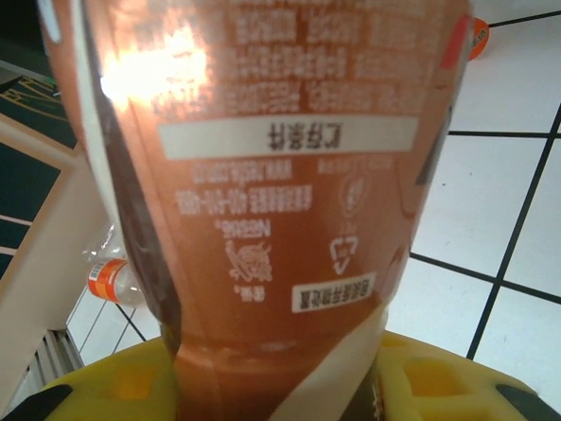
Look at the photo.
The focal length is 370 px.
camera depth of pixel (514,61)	276 millimeters
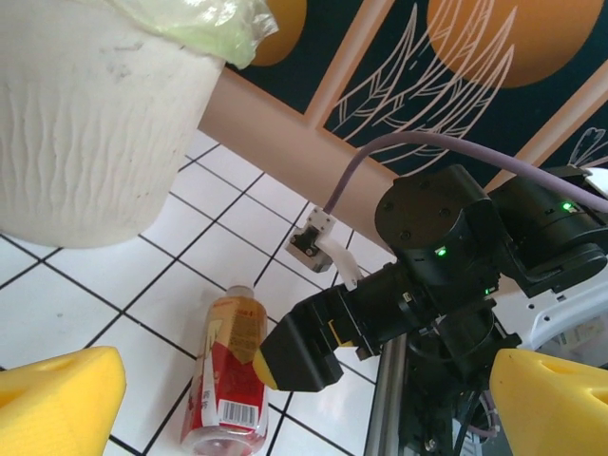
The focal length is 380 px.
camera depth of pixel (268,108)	717 millimeters
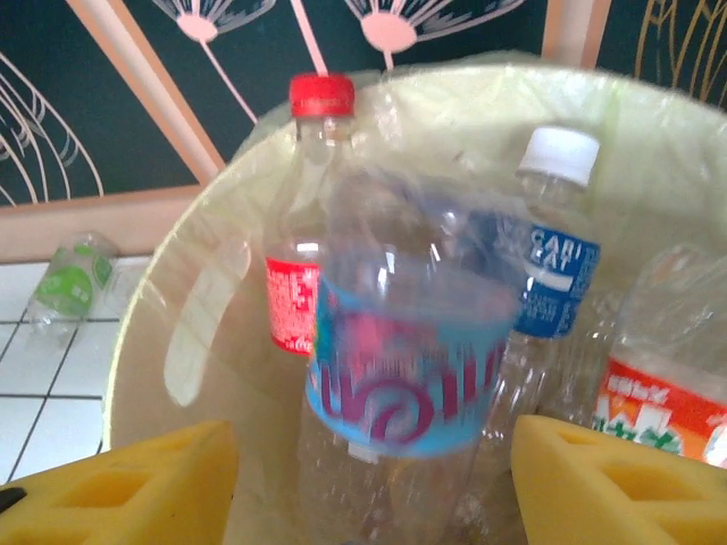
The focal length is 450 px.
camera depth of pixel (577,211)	209 millimeters
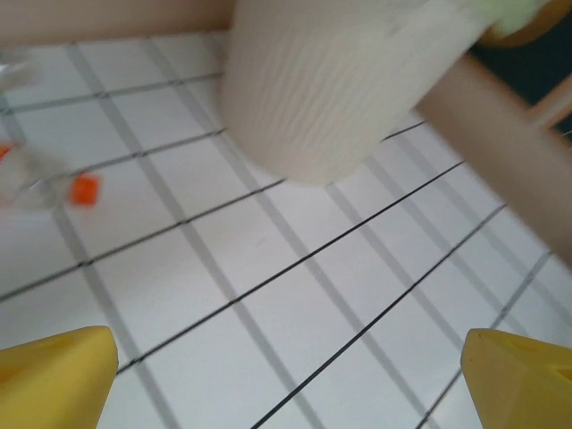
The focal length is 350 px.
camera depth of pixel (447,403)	365 millimeters
